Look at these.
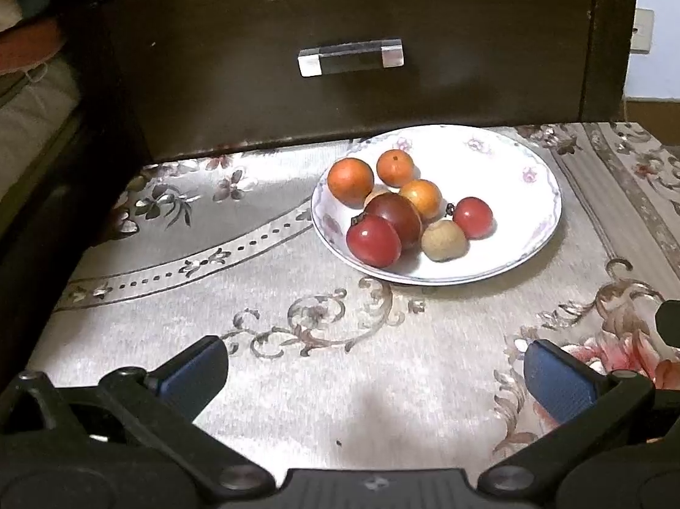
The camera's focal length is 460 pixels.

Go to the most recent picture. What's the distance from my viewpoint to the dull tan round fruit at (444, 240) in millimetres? 292 mm
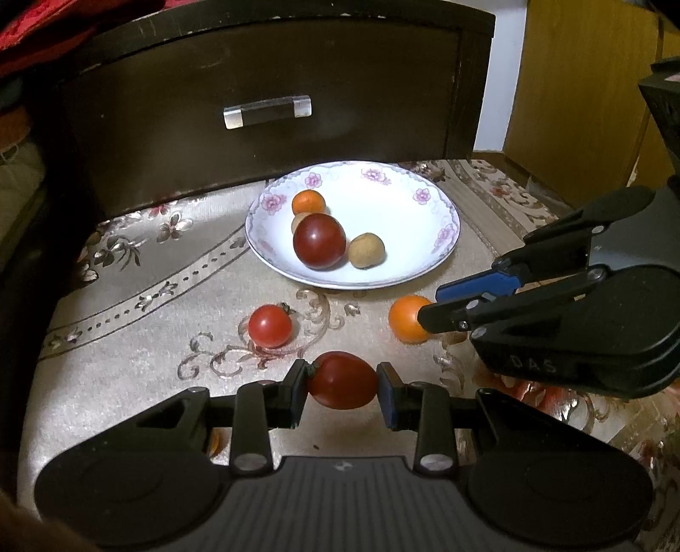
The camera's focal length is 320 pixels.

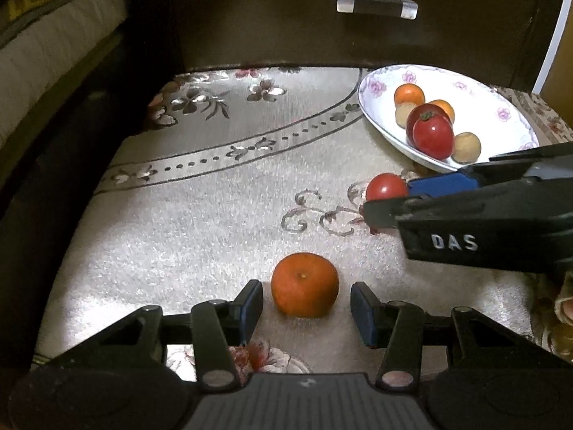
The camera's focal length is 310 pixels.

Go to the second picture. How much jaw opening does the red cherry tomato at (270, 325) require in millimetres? 30 mm
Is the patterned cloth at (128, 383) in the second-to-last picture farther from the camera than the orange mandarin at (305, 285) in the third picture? Yep
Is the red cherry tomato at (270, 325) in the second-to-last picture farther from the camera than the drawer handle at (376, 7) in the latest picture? Nope
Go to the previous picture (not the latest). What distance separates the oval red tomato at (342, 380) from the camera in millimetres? 132 mm
